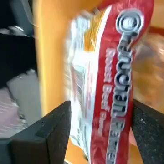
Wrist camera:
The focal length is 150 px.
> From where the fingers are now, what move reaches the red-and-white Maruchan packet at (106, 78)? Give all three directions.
right 0.2 centimeters / up 2.7 centimeters / back 1.1 centimeters
